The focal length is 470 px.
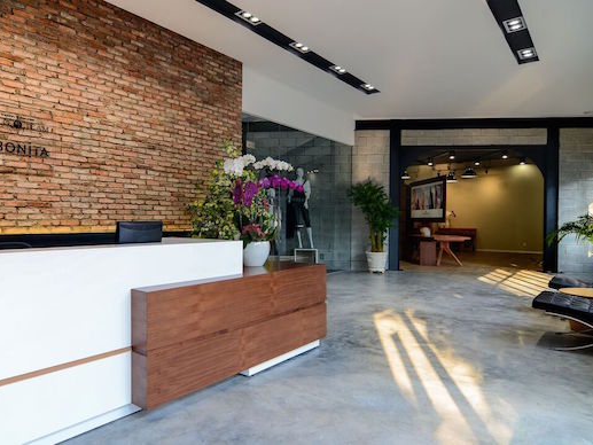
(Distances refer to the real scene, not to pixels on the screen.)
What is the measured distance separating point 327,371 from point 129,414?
1638 mm

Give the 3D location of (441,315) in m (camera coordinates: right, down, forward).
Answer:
(1.86, 1.21, 6.21)

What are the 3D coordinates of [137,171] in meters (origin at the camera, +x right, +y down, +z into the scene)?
(-2.10, -0.67, 6.01)

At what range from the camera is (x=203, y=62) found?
274 inches

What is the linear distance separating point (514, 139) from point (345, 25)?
269 inches

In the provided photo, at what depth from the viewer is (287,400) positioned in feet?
10.6

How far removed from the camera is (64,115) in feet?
16.9

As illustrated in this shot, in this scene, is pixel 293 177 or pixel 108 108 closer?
pixel 108 108

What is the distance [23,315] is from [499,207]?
59.9ft

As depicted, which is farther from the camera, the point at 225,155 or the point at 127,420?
the point at 225,155

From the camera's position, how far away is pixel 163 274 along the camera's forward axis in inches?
121

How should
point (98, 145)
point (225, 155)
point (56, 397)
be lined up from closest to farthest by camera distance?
point (56, 397) → point (98, 145) → point (225, 155)

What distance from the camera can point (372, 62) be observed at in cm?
758

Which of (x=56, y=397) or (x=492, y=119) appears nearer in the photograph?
(x=56, y=397)

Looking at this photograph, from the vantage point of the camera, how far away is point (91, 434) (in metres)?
2.66

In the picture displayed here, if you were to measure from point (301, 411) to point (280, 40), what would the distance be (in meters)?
5.19

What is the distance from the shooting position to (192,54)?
676 cm

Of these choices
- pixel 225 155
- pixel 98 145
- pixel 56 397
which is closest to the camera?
pixel 56 397

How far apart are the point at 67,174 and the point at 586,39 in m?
7.01

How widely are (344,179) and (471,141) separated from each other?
3.14 metres

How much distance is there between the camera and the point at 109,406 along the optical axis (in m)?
2.78

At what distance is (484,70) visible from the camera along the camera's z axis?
799 centimetres

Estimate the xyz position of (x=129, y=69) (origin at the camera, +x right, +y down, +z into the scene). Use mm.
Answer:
(-2156, -1971, 5877)
